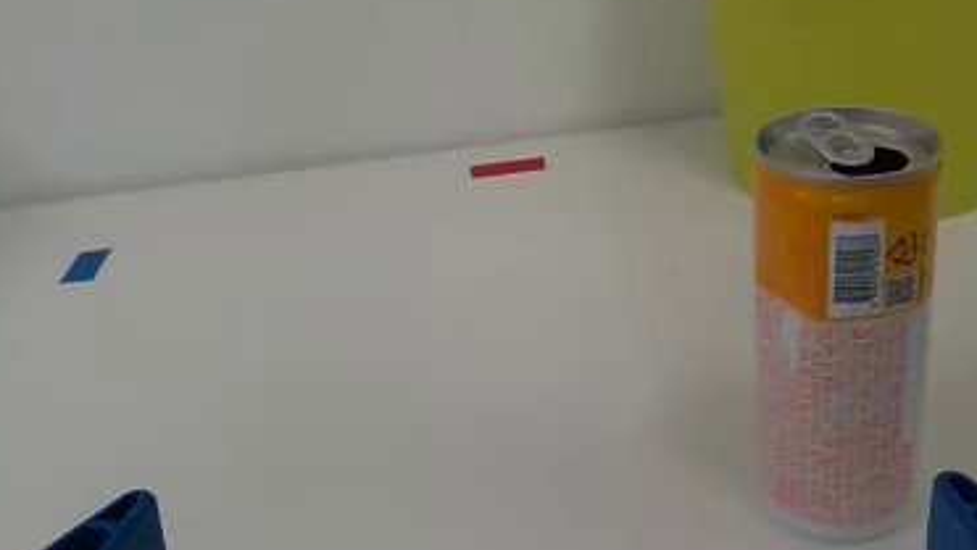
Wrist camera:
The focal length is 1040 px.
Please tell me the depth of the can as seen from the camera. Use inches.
11.6 inches
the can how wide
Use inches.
1.9 inches
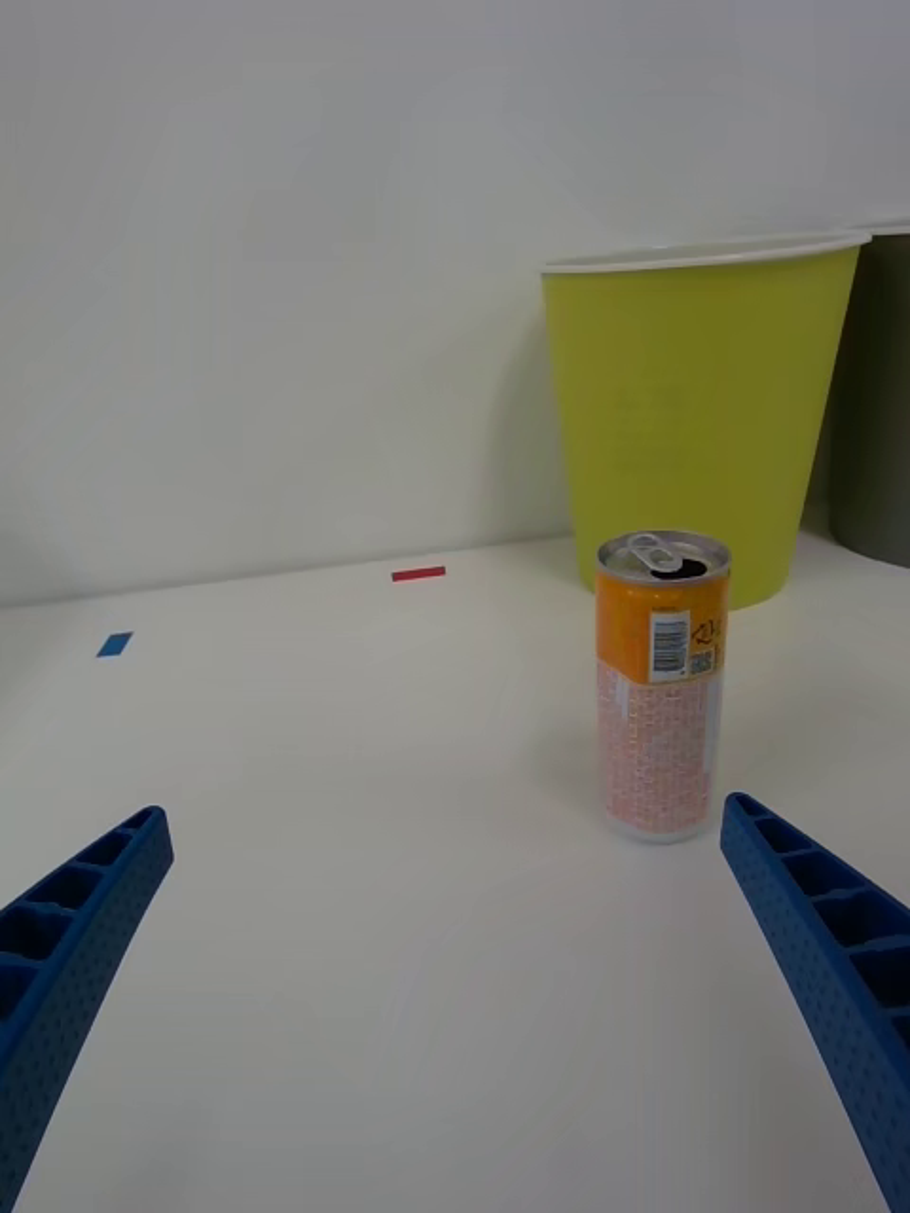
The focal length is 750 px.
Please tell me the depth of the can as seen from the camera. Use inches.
11.6 inches
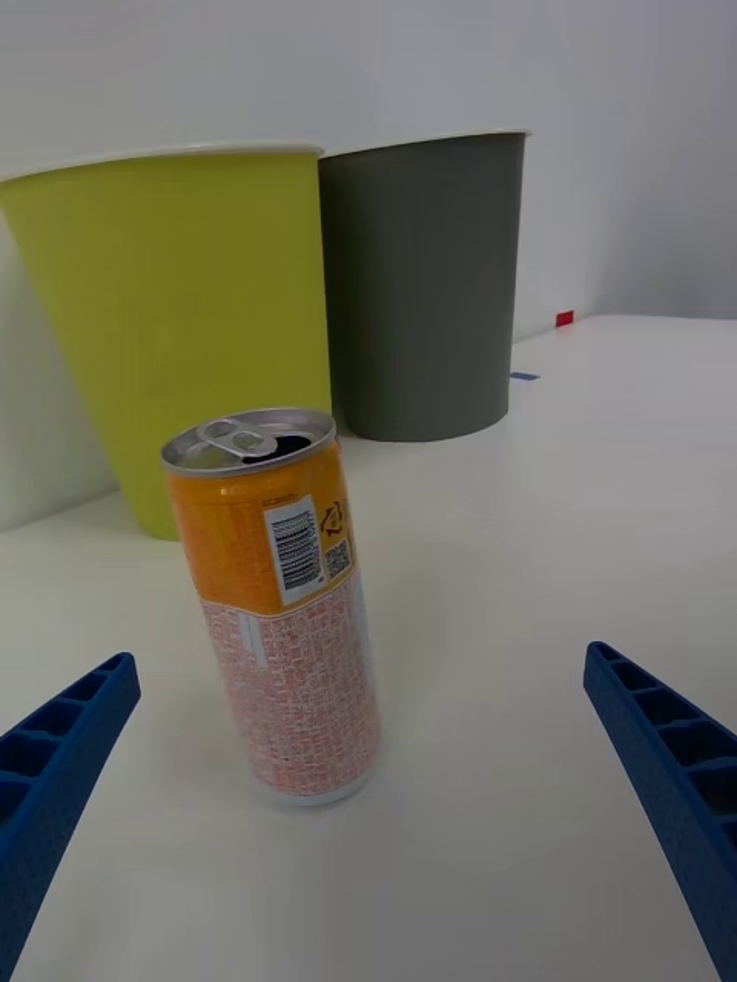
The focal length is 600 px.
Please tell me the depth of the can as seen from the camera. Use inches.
6.9 inches
